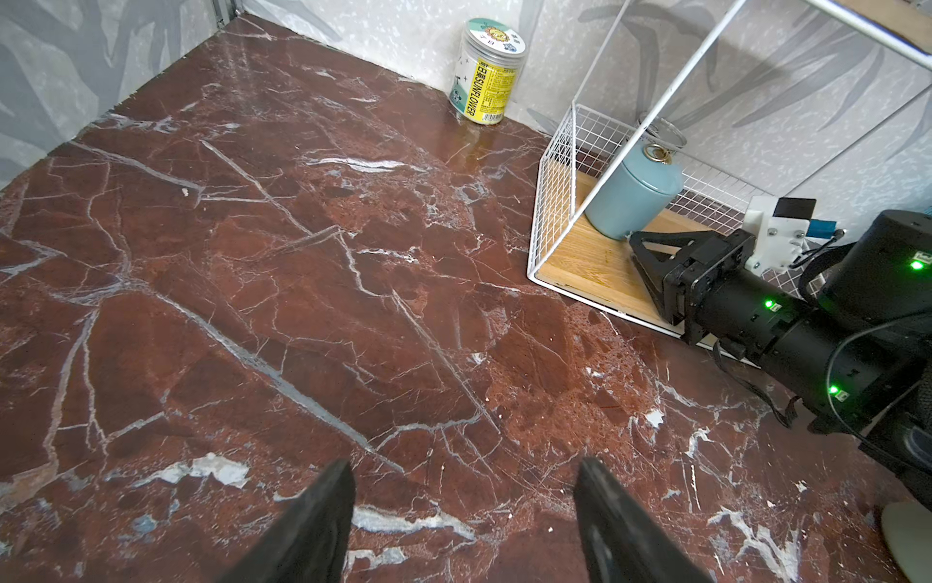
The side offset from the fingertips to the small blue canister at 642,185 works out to 17.9 cm to the right.
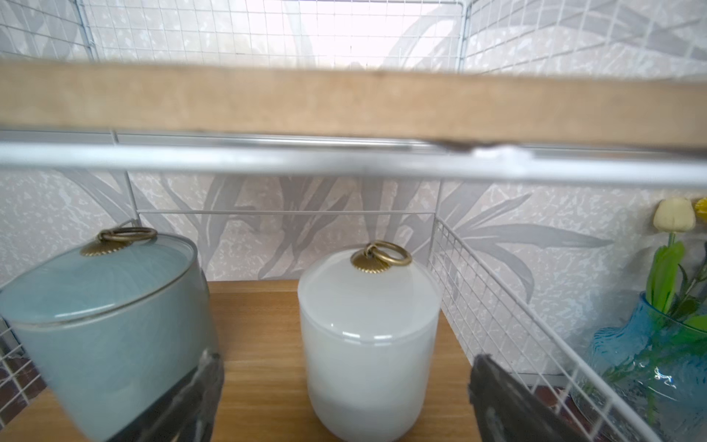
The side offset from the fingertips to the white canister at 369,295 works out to 1.0 cm to the right.
